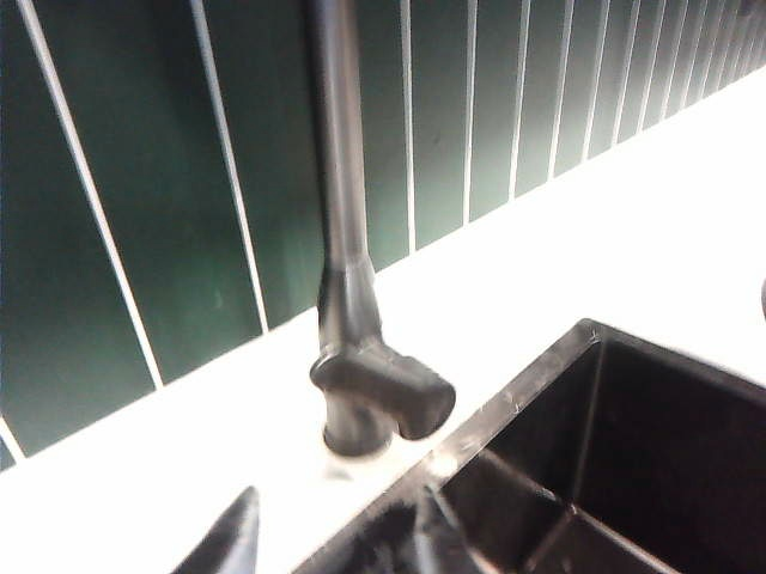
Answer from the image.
If we only count the gripper's forward direction, how far is the faucet seen at column 381, row 391 from the fingertips? Give it in m. Round it. Reply in plain English.
=> Depth-wise, along the approach, the faucet seen at column 381, row 391 lies in front of the fingers by 0.13 meters.
